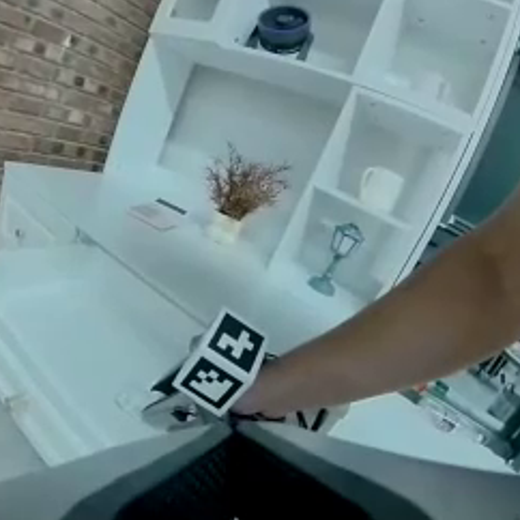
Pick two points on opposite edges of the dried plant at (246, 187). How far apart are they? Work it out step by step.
Actual size: about 19.9 cm
Edges: (207, 173), (278, 199)
Size in the image = sqrt((278 - 207)^2 + (199 - 173)^2) = 76 px
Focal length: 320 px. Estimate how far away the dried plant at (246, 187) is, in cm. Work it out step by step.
Depth = focal length * actual size / size in the image = 320 * 19.9 / 76 = 83.8 cm
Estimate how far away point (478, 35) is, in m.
0.62
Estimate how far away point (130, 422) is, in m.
0.42
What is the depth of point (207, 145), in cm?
120.9
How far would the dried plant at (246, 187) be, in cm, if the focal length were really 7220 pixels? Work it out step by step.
Depth = focal length * actual size / size in the image = 7220 * 19.9 / 76 = 1890.5 cm
